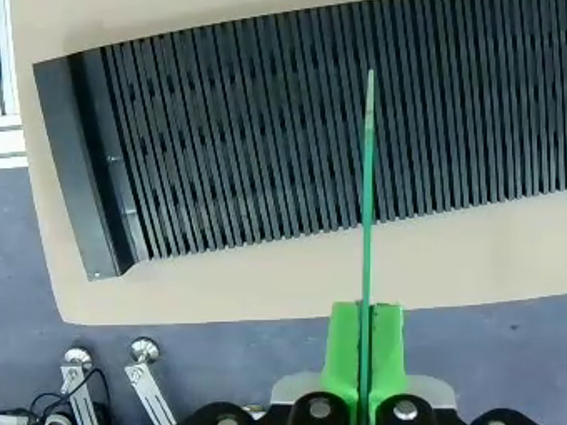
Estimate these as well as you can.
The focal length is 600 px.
Okay, pixel (x=44, y=195) versus pixel (x=127, y=389): which one's closer to the camera?

pixel (x=44, y=195)

If I drew a straight line from pixel (x=127, y=389) to pixel (x=237, y=374), how long would it be in millimeters? No need to be exact.

~330 millimetres

In three-dimensional space, how far apart are pixel (x=417, y=414) and pixel (x=269, y=145) in millimeters? No need to be exact.

~369 millimetres

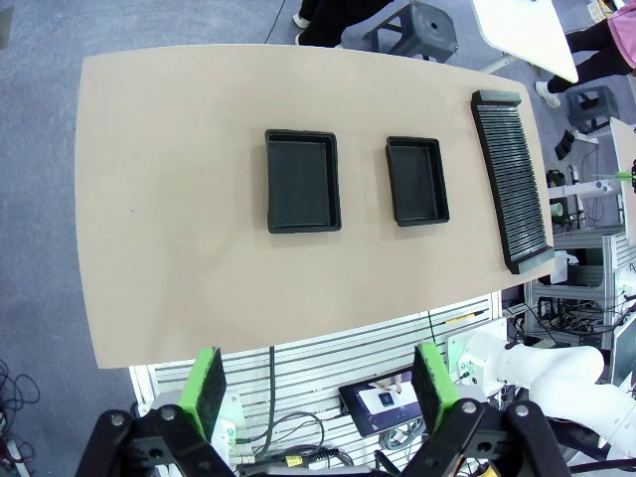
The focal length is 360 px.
Okay, pixel (x=336, y=176) versus the long black ribbed rack located at (x=512, y=179): which one's closer to the camera?

pixel (x=336, y=176)

If I drew a straight line from pixel (x=194, y=53) to the long black ribbed rack located at (x=512, y=179), how long would it be in millimeters? No need to be exact.

~820 millimetres

In three-dimensional space, how far apart are pixel (x=85, y=254) and pixel (x=21, y=143) in millimeters? No need to be exact.

~1176 millimetres

